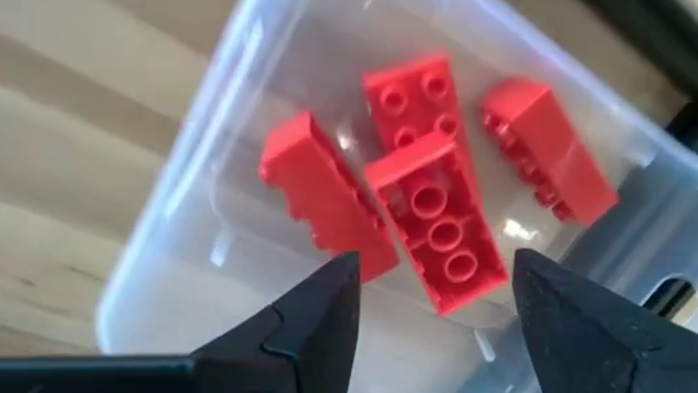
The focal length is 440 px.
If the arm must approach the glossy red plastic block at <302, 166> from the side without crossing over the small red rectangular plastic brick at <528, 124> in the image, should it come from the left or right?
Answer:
Left.
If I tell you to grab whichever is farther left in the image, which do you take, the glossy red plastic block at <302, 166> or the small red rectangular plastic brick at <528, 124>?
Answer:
The glossy red plastic block.
